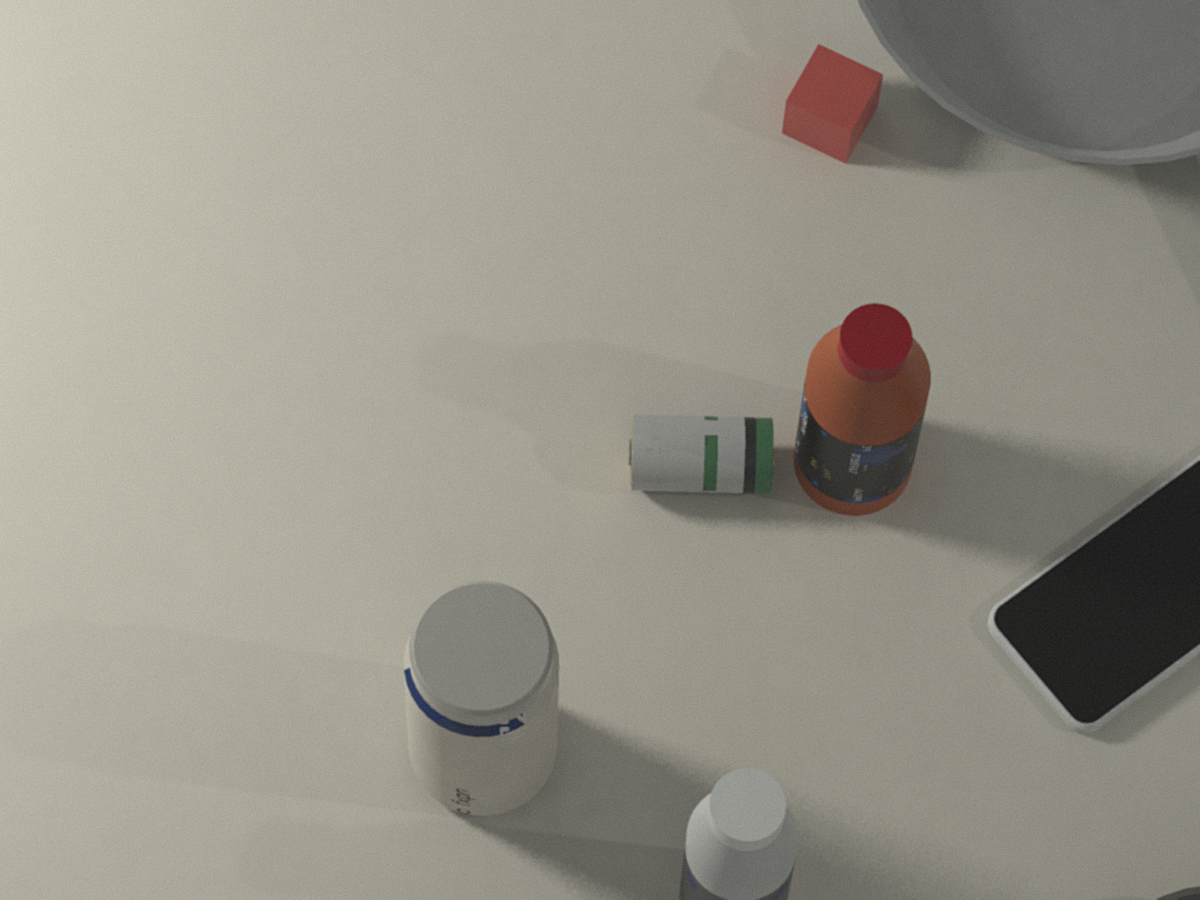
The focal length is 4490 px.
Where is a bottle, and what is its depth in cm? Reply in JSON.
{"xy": [862, 412], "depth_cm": 185.9}
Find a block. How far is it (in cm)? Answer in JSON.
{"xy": [832, 103], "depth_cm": 199.3}
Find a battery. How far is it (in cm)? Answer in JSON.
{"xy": [701, 454], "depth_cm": 192.8}
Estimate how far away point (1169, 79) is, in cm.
203.2
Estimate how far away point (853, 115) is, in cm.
199.1
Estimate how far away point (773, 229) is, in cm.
200.4
